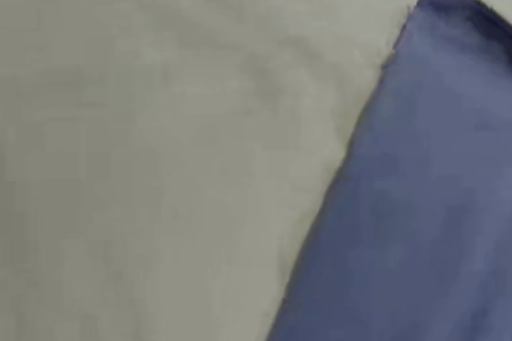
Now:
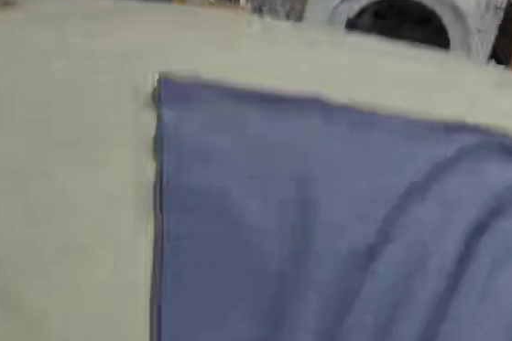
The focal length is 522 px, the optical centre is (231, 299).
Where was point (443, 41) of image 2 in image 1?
out of view
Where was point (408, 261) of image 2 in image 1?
[481, 160]
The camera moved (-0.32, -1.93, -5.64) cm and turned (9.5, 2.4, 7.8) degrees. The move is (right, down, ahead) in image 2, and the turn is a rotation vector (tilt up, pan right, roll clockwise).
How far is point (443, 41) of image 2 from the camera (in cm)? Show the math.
In image 1: out of view, so can't triangulate
Depth by eye ≈ 136.7 cm
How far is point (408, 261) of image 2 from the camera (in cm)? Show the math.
In image 1: (481, 160)
Lens distortion: too large to triangulate
Depth by eye ≈ 28.0 cm
